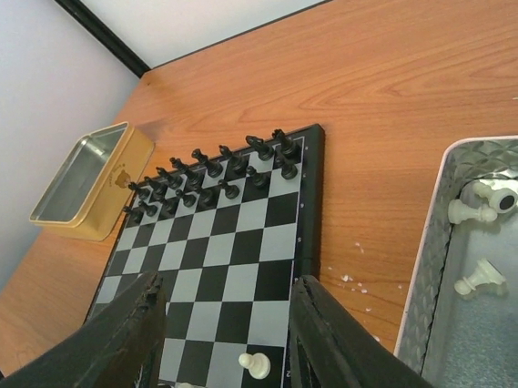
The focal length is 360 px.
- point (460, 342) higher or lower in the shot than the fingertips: lower
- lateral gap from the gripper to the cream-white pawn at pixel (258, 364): right 19 mm
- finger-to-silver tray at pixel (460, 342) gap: 175 mm
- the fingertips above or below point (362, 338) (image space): above
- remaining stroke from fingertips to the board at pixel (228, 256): 178 mm
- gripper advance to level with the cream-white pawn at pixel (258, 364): 80 mm
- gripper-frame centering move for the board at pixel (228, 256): left 2 mm, down 147 mm
